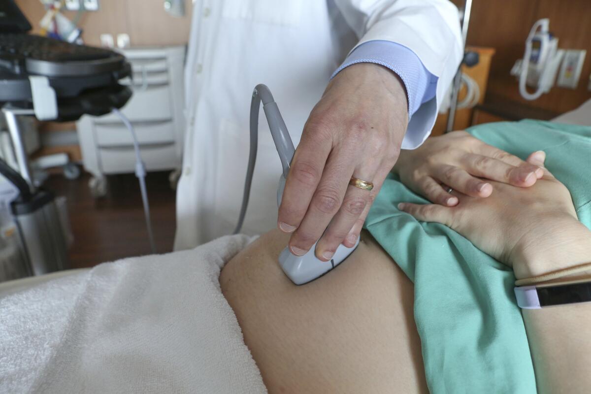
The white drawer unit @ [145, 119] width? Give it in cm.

58.1 centimetres

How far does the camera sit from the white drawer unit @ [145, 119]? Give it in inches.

124.3 inches

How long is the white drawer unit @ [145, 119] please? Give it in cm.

100.0 centimetres

